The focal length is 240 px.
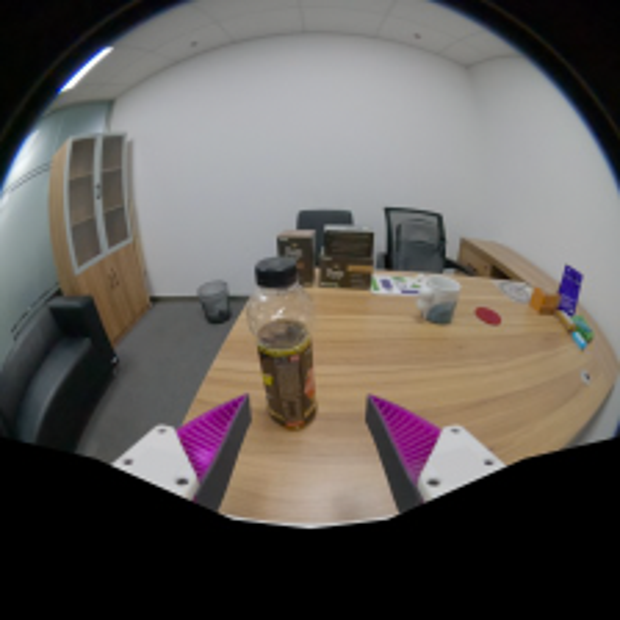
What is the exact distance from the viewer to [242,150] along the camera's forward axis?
59.07 inches

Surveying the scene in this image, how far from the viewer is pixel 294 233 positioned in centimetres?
64.8

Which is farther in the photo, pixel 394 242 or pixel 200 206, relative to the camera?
pixel 200 206

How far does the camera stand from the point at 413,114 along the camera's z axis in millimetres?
1263

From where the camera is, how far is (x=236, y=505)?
0.202 meters

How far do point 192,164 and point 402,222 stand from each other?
167.4 centimetres

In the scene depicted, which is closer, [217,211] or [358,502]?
[358,502]

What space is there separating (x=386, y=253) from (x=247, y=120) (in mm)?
1446

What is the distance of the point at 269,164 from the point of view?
156.1 centimetres

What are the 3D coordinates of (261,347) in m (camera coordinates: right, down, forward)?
(-0.052, 0.040, 0.248)

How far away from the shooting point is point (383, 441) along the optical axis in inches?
4.13

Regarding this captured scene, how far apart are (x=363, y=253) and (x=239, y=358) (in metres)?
0.417

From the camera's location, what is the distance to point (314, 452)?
277 millimetres

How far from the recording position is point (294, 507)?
20.5 centimetres

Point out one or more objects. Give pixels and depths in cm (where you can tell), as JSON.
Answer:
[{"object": "dark armchair", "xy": [62, 375]}, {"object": "brown box", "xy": [344, 261], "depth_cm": 64.7}, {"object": "wooden table", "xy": [416, 375], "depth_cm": 38.9}, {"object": "clear plastic bottle", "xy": [286, 369]}, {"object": "small dark cup", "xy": [438, 305], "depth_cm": 50.5}, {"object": "wooden cabinet", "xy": [106, 228]}]

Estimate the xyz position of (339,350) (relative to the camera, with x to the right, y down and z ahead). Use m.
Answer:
(0.053, 0.080, 0.460)

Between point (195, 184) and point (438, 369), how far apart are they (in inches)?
80.87

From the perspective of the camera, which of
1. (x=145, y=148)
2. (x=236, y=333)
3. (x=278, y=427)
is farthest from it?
(x=145, y=148)
